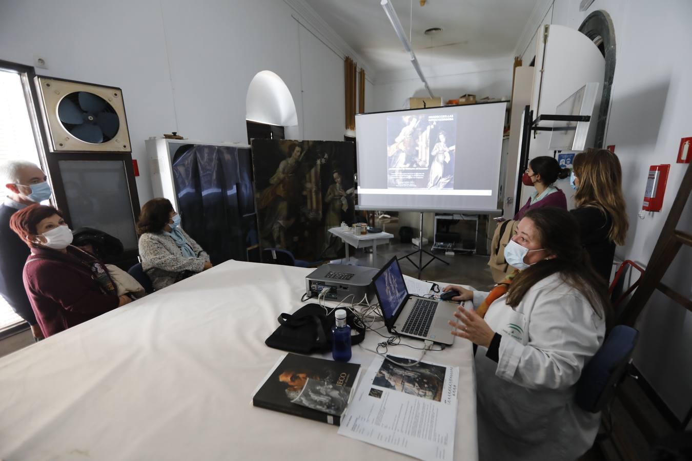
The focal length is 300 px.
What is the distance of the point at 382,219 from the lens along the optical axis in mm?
7297

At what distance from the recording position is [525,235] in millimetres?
1113

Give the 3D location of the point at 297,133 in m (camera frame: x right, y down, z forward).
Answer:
(-0.81, -1.61, 4.93)

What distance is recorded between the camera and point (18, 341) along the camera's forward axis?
2217 mm

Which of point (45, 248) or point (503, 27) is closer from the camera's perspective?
point (45, 248)

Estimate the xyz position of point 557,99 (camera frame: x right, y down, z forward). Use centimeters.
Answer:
(173, -107, 243)

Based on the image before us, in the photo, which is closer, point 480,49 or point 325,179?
point 325,179

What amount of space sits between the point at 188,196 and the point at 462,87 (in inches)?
279

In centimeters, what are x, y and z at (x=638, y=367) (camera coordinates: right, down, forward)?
(178, 83, 180)

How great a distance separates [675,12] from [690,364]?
71.1 inches

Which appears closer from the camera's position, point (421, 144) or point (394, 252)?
point (421, 144)

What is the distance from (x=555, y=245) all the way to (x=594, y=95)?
60.4 inches

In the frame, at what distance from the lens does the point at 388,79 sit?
25.7 feet

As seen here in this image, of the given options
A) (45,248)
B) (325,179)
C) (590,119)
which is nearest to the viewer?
(45,248)

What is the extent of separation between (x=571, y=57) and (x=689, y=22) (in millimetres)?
872

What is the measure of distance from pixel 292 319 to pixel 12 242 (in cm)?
177

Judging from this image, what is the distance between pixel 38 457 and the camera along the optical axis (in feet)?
2.39

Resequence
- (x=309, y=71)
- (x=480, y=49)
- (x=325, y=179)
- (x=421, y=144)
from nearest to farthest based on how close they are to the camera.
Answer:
1. (x=421, y=144)
2. (x=325, y=179)
3. (x=309, y=71)
4. (x=480, y=49)

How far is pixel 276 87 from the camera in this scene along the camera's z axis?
4609 mm

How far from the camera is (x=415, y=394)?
890 mm

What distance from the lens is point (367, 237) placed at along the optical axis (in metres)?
3.52

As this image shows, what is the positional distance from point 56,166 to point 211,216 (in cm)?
126

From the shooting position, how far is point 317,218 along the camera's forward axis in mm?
4266
